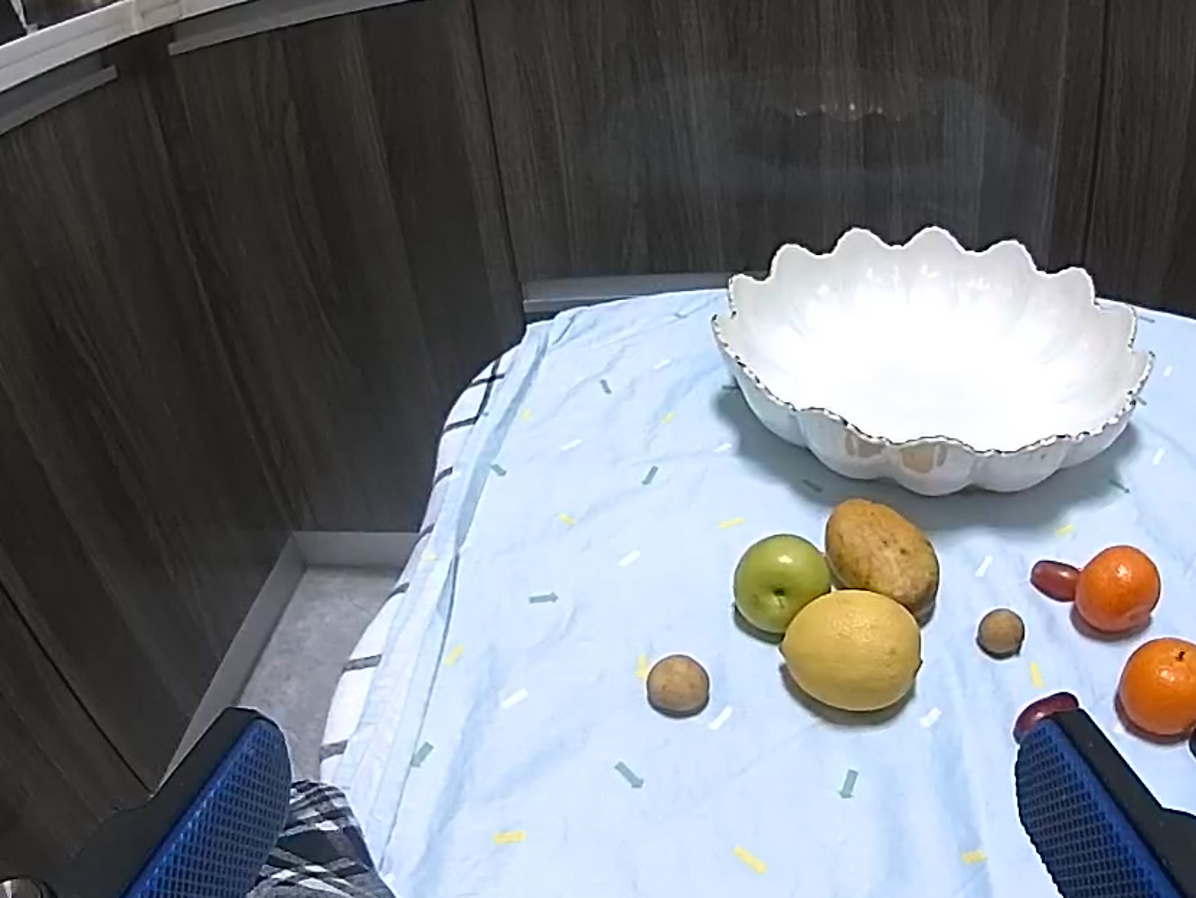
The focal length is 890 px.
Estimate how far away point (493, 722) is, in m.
0.39
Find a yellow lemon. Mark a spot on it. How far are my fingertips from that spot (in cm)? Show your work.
Where the fingertips would meet: at (651, 696), depth ≈ 13.1 cm
Yellow lemon: at (850, 645), depth ≈ 35.9 cm
Ahead = object depth − fingertip depth = 35.9 − 13.1 = 22.8 cm
Right of the fingertips ≈ 8.3 cm
Down from the fingertips ≈ 4.0 cm
Straight-line distance = √(ahead² + right² + down²) = √(22.8² + 8.3² + 4.0²) = 24.6 cm
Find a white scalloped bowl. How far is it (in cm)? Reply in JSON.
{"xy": [931, 365], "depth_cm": 60.5}
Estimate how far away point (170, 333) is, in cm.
85.7
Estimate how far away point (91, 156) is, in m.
0.69
